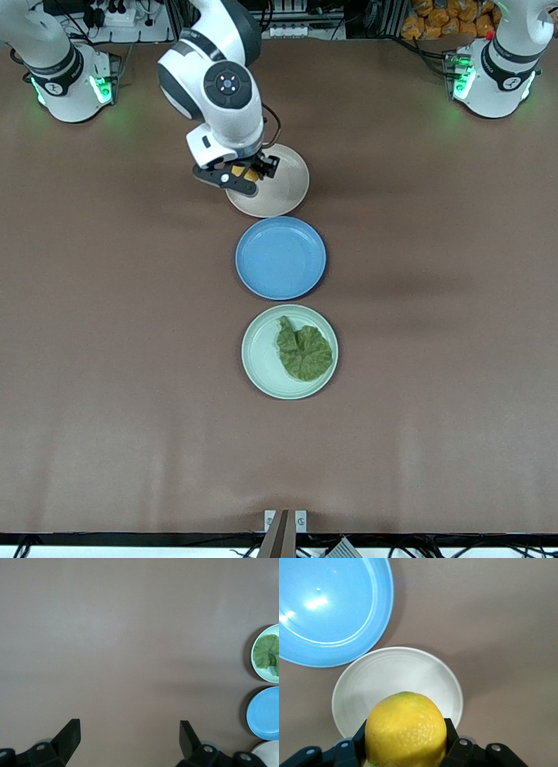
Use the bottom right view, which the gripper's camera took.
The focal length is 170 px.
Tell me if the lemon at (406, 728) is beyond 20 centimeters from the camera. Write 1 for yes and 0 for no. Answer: 0
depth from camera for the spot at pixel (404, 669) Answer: About 26 centimeters.
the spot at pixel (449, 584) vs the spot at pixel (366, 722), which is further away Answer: The spot at pixel (449, 584).
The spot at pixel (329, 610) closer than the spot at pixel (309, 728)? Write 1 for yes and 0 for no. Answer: 1
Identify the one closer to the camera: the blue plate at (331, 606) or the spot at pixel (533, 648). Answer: The blue plate at (331, 606).
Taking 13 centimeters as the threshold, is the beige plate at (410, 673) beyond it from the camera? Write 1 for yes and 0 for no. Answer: 1
